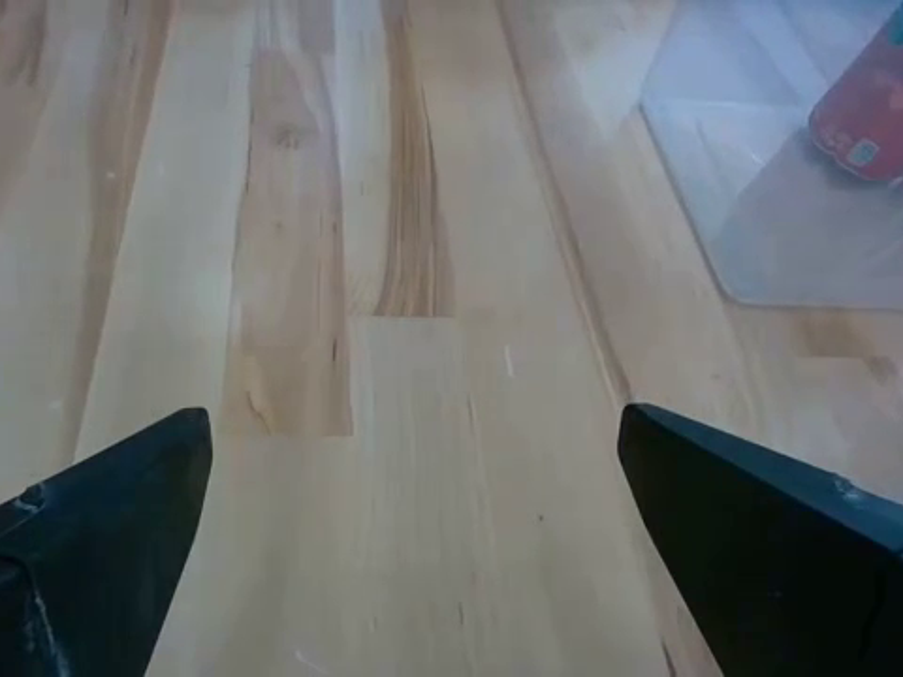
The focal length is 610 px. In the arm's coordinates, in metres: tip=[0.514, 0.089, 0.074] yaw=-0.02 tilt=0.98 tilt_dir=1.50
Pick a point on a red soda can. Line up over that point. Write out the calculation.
Red soda can: pixel (896, 111)
Going straight down, the gripper lands at: (383, 568)
Error right in the image ≈ 0.246 m
Error up in the image ≈ 0.209 m
Image right, in the arm's axes = (cos(yaw), sin(yaw)) = (cos(-0.02), sin(-0.02)) = (1.000, -0.020)
Image up, in the arm's axes = (-sin(yaw), cos(yaw)) = (0.020, 1.000)
Move = error right × image right + error up × image up = 0.246 × (1.000, -0.020) + 0.209 × (0.020, 1.000) = (0.250, 0.204) m
New position = tip + move = (0.514, 0.089) + (0.250, 0.204) = (0.764, 0.293) m
Length of the move = √(0.250² + 0.204²) = 0.323 m
Lined up before moving (within 0.02 m)? 0.323 ≥ 0.02, so no
